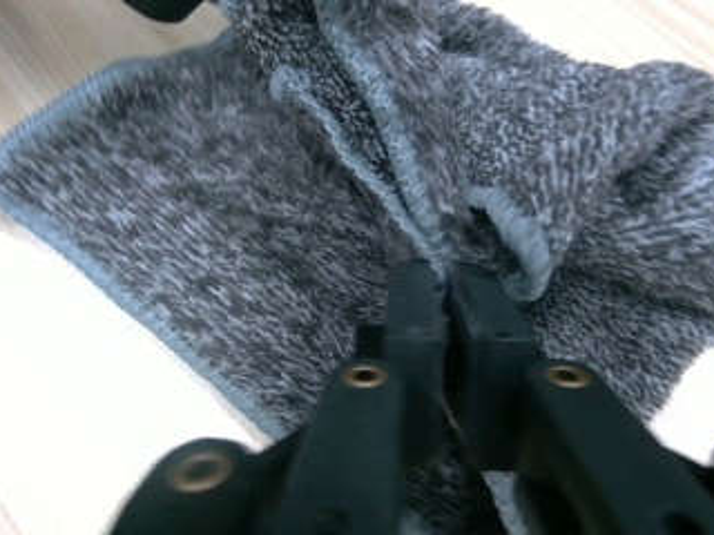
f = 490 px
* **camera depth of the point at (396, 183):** 10.8 cm
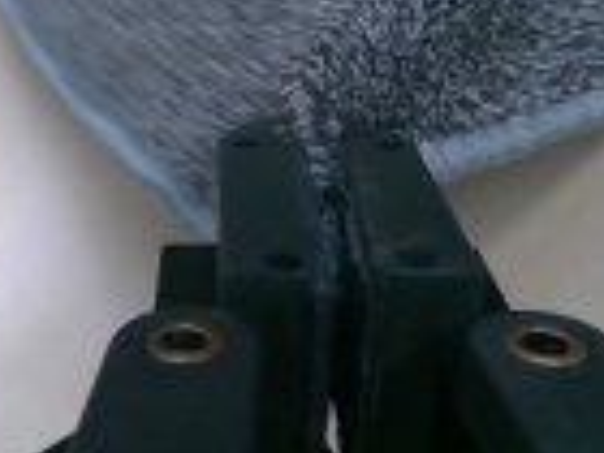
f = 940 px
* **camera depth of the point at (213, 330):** 7.5 cm
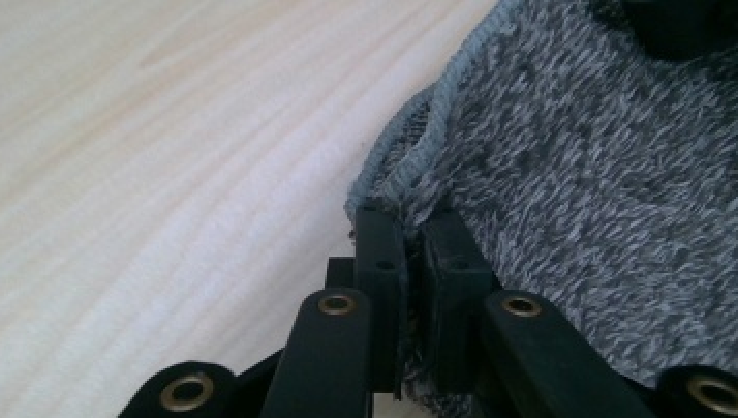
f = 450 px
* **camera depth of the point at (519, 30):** 10.9 cm
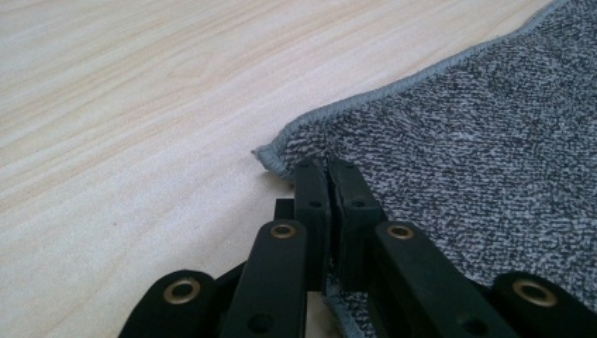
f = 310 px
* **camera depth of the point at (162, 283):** 6.1 cm
